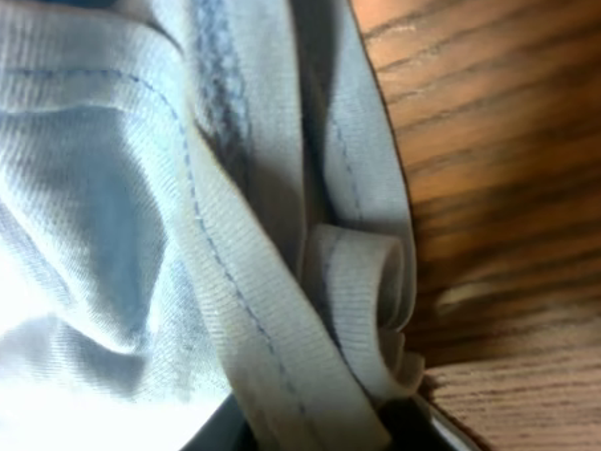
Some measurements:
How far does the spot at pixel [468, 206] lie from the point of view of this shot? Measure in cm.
7.3 cm
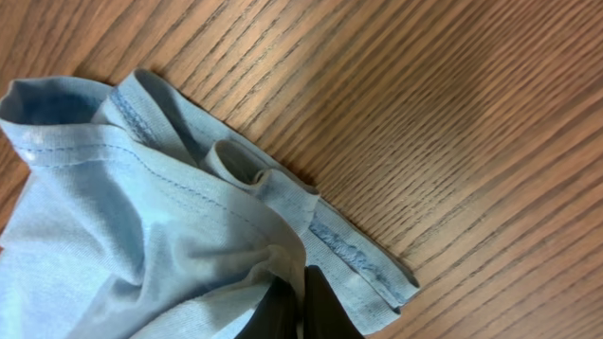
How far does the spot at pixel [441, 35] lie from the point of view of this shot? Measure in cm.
11.9 cm
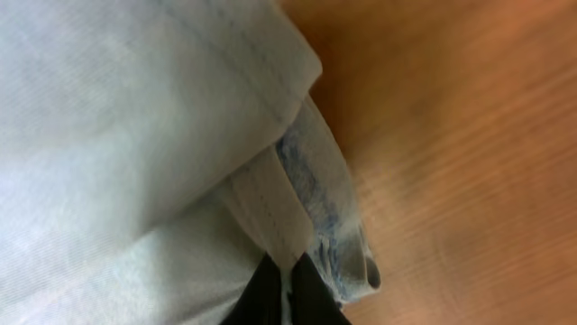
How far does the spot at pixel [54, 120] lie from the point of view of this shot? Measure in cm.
8.2 cm
